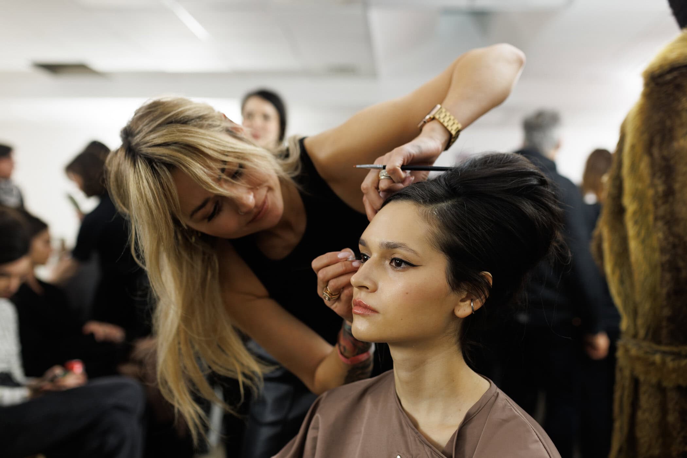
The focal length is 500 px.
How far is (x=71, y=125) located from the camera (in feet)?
23.5

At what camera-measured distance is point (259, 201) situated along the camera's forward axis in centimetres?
109

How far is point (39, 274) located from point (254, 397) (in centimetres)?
521

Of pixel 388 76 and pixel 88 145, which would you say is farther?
pixel 388 76

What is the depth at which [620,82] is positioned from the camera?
5602 millimetres

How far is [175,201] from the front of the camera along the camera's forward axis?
1033 millimetres

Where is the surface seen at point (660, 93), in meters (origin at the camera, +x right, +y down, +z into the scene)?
(0.56, -0.24, 0.89)

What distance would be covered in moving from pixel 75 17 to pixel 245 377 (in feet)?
13.7

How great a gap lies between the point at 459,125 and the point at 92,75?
6251 millimetres

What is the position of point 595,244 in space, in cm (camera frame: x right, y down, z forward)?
(64, 4, 127)

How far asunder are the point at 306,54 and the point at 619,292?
4.57m

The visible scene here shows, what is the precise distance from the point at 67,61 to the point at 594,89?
5954 millimetres

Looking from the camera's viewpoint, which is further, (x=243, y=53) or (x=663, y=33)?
(x=243, y=53)

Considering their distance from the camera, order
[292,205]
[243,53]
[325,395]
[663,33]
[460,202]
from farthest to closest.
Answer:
[243,53] → [663,33] → [292,205] → [325,395] → [460,202]

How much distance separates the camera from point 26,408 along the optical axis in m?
1.71

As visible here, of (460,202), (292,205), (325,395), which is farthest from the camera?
(292,205)

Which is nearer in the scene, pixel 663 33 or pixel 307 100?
pixel 663 33

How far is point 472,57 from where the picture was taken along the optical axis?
1088 mm

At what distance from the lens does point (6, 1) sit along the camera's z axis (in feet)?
12.4

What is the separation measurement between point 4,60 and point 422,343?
257 inches

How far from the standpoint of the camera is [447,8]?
3.97 m

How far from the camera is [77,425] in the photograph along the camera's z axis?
1792 mm

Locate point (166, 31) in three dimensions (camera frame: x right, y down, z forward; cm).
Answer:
(-164, -182, 462)
